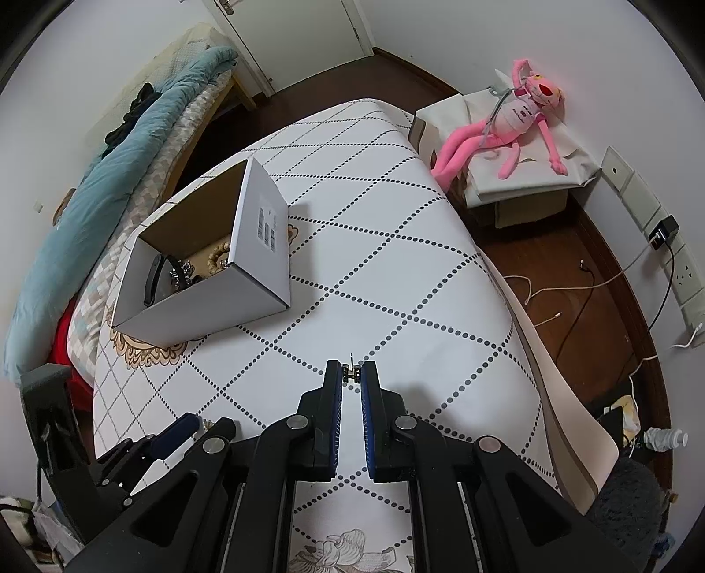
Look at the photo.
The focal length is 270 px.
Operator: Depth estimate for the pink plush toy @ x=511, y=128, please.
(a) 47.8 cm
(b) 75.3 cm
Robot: (a) 47.8 cm
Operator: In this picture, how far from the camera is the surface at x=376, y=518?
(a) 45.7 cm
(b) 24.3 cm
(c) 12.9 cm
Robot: (c) 12.9 cm
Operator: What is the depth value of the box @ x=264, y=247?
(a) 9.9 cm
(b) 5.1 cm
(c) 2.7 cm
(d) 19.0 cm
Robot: (d) 19.0 cm
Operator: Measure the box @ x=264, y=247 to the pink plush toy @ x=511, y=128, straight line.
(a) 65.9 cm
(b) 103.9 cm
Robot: (a) 65.9 cm
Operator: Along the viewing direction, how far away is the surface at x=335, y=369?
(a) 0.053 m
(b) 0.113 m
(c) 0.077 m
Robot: (b) 0.113 m
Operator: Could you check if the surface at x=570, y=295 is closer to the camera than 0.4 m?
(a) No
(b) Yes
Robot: (a) No
